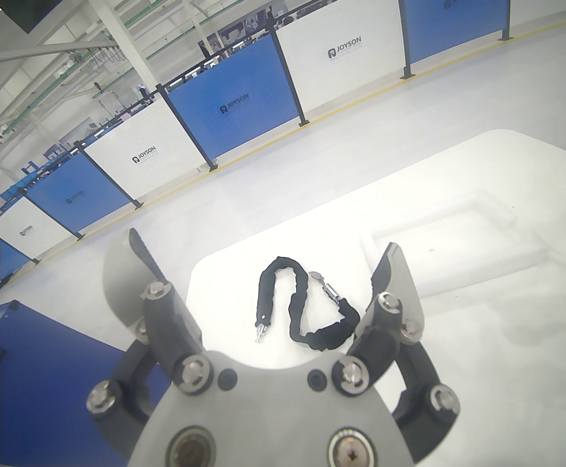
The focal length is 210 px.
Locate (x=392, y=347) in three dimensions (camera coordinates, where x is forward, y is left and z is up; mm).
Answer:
(69, -40, -38)

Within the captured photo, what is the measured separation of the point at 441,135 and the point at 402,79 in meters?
1.60

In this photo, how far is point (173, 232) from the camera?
7.497 feet

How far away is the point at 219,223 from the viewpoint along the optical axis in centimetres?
202.3

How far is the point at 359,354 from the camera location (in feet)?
0.22

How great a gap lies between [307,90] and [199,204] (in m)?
1.95

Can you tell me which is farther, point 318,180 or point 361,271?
point 318,180

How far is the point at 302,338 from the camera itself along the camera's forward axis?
0.36m

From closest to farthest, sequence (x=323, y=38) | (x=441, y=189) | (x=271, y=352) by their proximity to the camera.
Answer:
(x=271, y=352) → (x=441, y=189) → (x=323, y=38)

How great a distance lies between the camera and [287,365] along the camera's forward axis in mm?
358

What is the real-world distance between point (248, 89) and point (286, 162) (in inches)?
43.16

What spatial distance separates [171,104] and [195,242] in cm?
186.1

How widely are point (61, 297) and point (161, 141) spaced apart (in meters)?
2.28

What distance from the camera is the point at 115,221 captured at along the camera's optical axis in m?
3.41

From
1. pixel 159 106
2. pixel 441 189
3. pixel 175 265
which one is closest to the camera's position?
pixel 441 189

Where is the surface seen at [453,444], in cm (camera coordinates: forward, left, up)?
(21.0, -20.5, -24.1)

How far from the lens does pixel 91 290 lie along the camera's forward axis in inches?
84.40

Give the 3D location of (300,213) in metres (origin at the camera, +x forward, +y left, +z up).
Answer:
(1.656, -0.199, 0.157)

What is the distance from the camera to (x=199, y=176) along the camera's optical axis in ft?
10.54

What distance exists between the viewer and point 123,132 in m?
2.67

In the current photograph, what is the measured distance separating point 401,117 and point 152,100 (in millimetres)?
2842

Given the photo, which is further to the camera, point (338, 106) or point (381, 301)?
point (338, 106)
